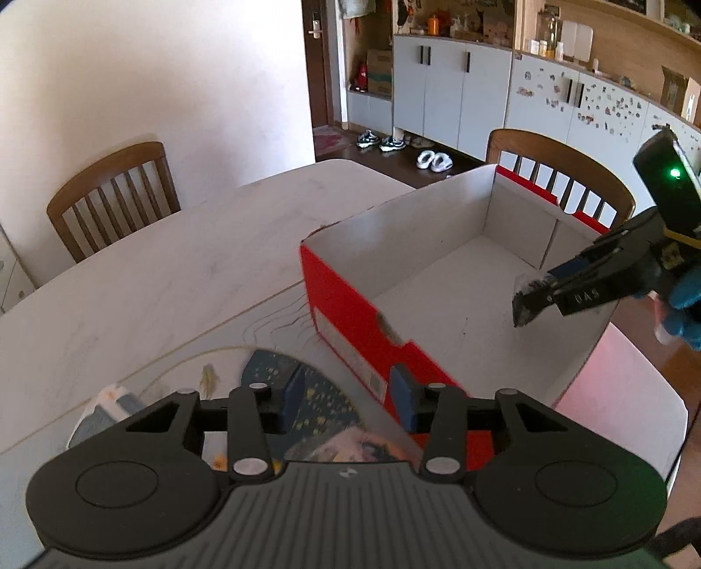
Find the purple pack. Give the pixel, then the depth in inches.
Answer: no purple pack in this image
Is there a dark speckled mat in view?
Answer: yes
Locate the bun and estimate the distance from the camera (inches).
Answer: not found
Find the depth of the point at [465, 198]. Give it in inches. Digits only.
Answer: 14.2
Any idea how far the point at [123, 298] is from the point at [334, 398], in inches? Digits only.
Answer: 12.7
